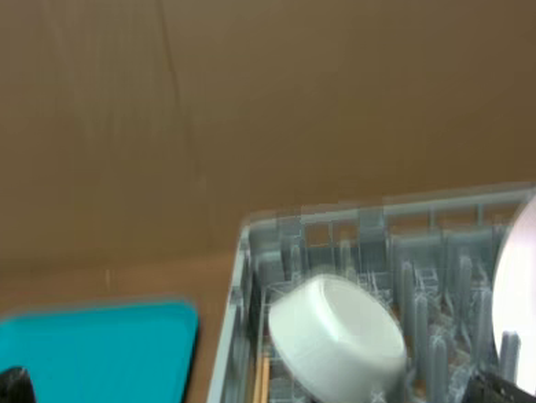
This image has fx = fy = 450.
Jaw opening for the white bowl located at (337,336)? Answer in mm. Measured across, the white bowl located at (337,336) comes to 100 mm.
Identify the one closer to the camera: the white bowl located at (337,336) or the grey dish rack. Of the white bowl located at (337,336) and the grey dish rack, the shallower in depth is the white bowl.
